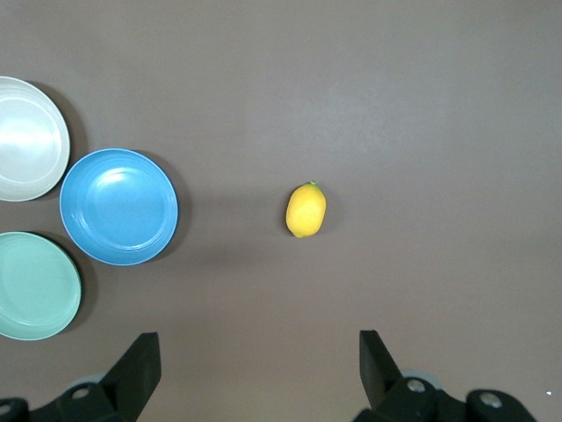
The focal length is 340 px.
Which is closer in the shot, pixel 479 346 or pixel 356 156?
pixel 356 156

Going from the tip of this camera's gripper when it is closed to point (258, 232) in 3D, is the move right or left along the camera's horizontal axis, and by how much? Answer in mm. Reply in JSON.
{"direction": "left", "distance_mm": 32}

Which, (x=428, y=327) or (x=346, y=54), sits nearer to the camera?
(x=346, y=54)

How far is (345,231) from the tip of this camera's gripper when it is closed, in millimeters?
449

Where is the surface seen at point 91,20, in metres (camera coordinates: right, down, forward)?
(-0.311, -0.312, 0.547)

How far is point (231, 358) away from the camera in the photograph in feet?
2.087

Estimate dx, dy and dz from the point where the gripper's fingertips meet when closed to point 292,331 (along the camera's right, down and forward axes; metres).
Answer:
(0.029, 0.161, 0.463)

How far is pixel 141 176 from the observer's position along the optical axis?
0.576 m

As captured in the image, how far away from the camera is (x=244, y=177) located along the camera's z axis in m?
0.584

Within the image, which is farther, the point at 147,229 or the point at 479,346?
the point at 479,346

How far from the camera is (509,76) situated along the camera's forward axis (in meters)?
0.552

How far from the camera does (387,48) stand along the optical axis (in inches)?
21.55

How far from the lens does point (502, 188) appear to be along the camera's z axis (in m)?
0.580

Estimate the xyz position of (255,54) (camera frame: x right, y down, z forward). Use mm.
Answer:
(-44, -258, 552)

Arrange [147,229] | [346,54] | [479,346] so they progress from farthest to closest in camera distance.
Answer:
[479,346] > [147,229] > [346,54]

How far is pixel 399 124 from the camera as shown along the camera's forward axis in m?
0.566

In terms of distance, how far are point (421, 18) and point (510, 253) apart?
429mm

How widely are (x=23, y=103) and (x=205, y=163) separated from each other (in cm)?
31.6

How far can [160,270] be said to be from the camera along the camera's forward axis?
61.1cm

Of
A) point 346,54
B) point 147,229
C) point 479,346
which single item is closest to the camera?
point 346,54

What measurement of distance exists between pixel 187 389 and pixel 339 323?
318mm

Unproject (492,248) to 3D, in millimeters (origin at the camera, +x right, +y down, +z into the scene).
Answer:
(370, 64, 597)

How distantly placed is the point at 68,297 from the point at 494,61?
0.834 meters

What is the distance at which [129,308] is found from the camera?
2.043ft

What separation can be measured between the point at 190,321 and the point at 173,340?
0.168 ft

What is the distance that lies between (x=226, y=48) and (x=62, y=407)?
0.557 m

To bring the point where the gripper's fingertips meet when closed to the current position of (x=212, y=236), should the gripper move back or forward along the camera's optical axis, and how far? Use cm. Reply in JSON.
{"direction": "forward", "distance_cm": 43.7}
